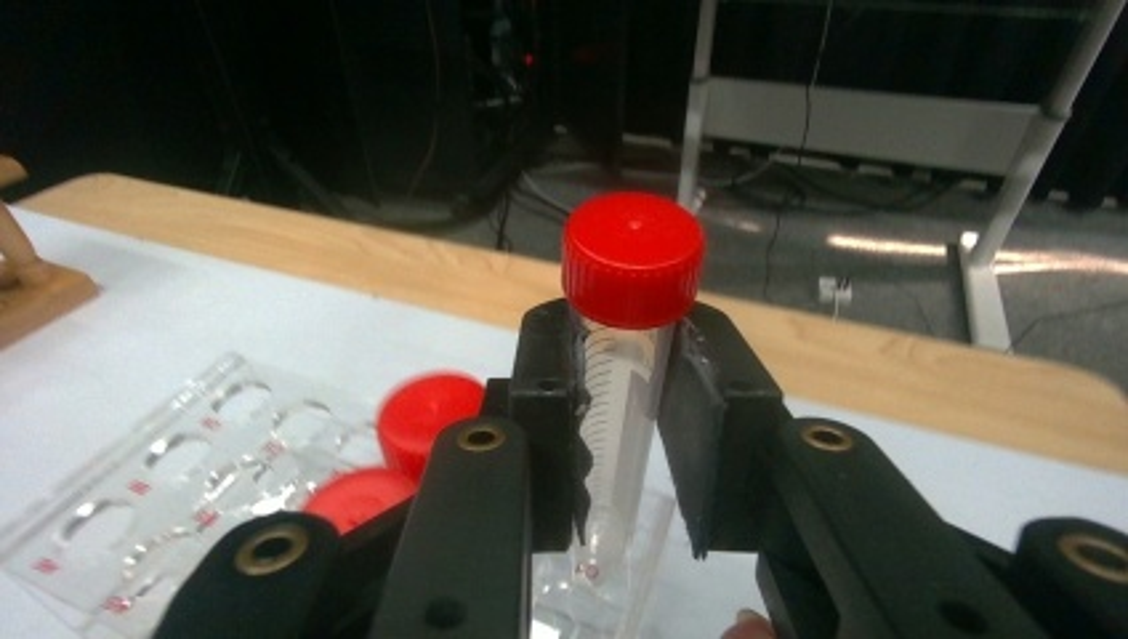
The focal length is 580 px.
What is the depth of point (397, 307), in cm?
33.4
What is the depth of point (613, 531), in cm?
9.6
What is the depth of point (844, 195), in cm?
173.6
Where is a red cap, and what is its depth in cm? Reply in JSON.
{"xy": [631, 232], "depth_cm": 7.4}
